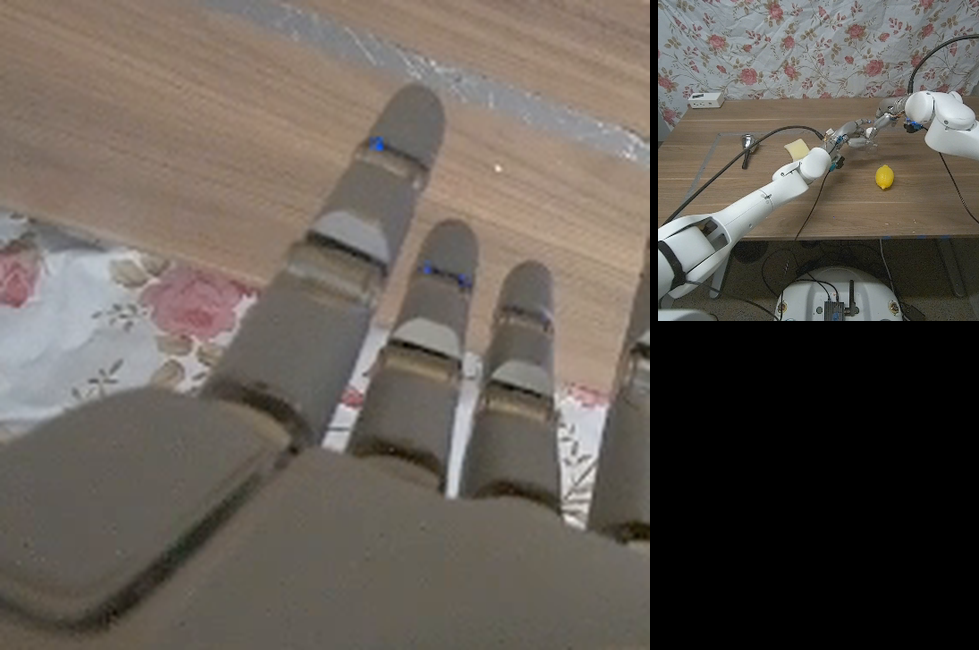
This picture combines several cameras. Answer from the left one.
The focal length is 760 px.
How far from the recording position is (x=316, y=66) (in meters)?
0.35

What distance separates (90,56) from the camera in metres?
0.41

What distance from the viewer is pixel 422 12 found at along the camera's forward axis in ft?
0.98

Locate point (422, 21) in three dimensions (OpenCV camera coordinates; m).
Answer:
(0.039, -0.110, 0.304)

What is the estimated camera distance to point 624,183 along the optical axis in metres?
0.34

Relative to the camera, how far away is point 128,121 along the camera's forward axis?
1.443 feet

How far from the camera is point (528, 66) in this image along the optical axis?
0.30m

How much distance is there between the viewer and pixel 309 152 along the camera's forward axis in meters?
0.41

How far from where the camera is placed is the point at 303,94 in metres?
0.37

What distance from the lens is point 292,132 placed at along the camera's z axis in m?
0.40

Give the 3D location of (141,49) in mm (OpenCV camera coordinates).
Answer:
(-73, -113, 386)
